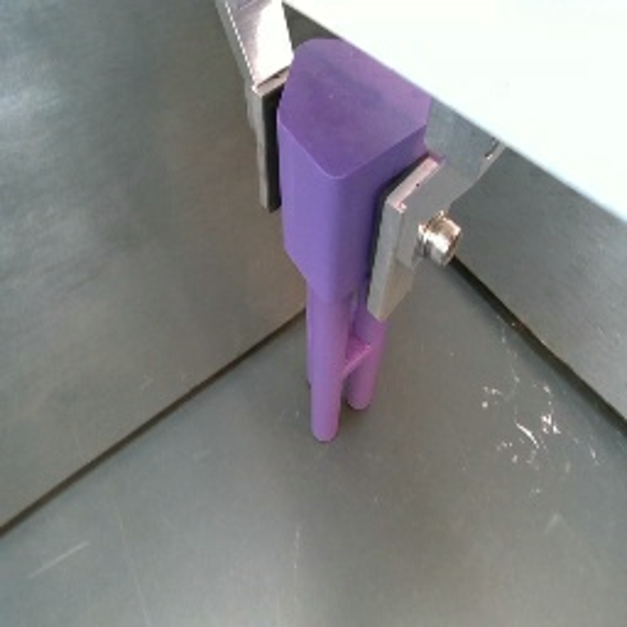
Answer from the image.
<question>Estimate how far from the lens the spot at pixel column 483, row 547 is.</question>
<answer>It's roughly 19 cm from the lens.</answer>
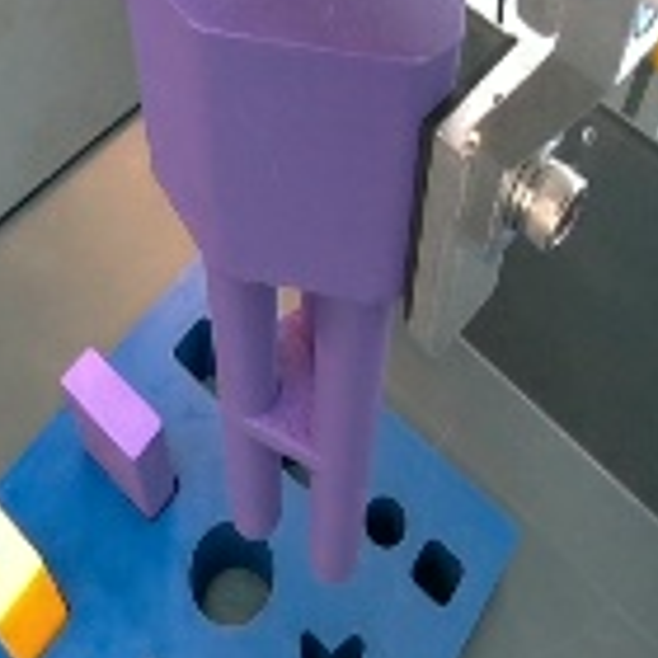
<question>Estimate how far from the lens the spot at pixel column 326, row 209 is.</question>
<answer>It's roughly 13 cm from the lens.</answer>
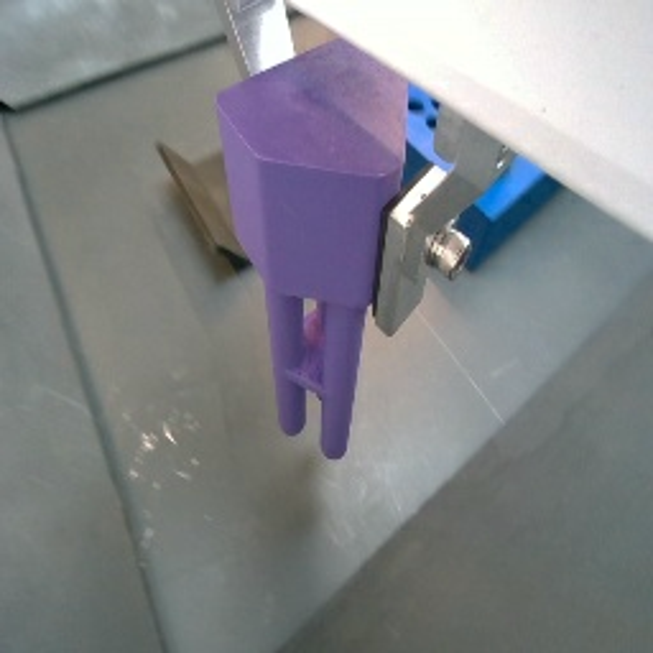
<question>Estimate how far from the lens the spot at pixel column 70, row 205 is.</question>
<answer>It's roughly 38 cm from the lens.</answer>
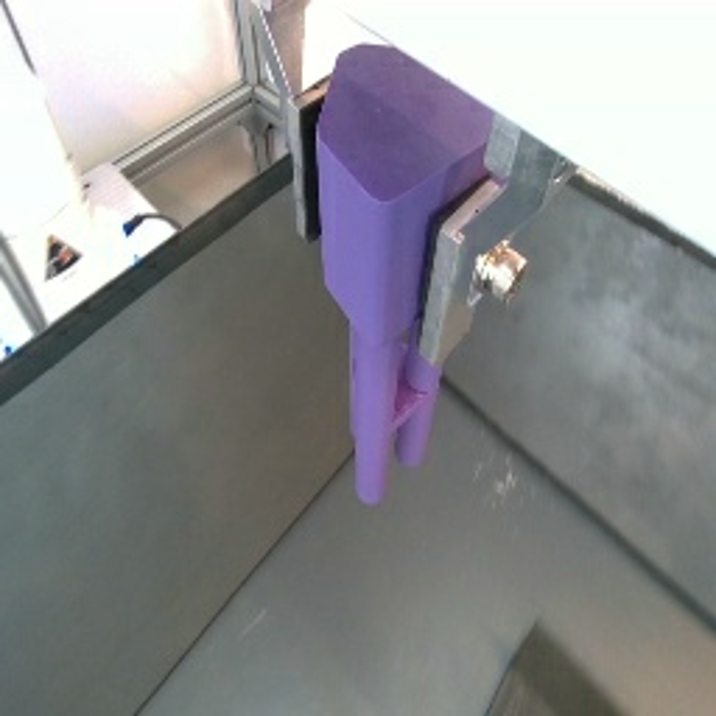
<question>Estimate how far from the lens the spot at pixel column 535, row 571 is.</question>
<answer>It's roughly 41 cm from the lens.</answer>
